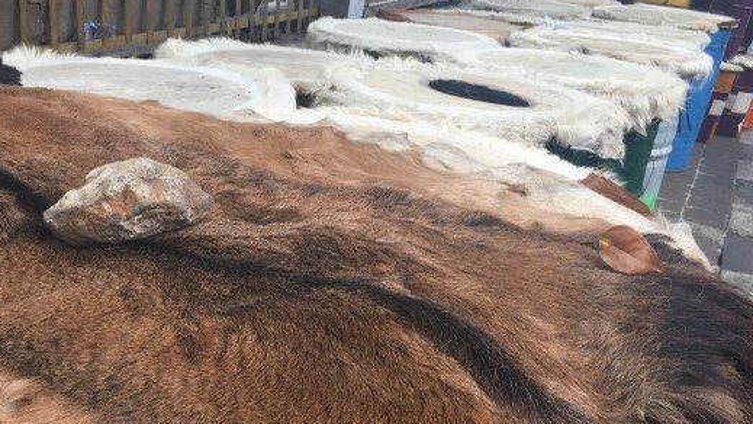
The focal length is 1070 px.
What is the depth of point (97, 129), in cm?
160.7
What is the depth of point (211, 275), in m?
1.287
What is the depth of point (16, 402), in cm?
116.8
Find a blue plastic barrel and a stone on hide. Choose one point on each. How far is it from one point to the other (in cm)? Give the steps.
Blue plastic barrel: pixel (697, 105), depth ≈ 400.0 cm
Stone on hide: pixel (128, 204), depth ≈ 134.1 cm
Gap across the image ≈ 179.0 cm
Depth gap = 400.0 - 134.1 = 265.9 cm
Straight-line distance = √(gap across the image² + depth gap²) = √(179.0² + 265.9²) = 320.5 cm
